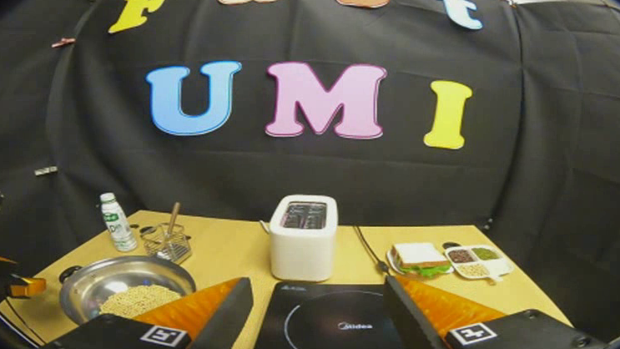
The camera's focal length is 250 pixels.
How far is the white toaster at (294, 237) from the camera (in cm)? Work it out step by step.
Actual span ≈ 11.1 cm
Edge pixels: (271, 236), (335, 239)
Span in the image = sqrt((335 - 271)^2 + (239 - 236)^2) = 64 px
Distance = focal length * actual span / span in the image = 250 * 11.1 / 64 = 43.4 cm
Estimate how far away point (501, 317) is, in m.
0.066
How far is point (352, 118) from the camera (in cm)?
73.8
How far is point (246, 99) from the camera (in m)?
0.717
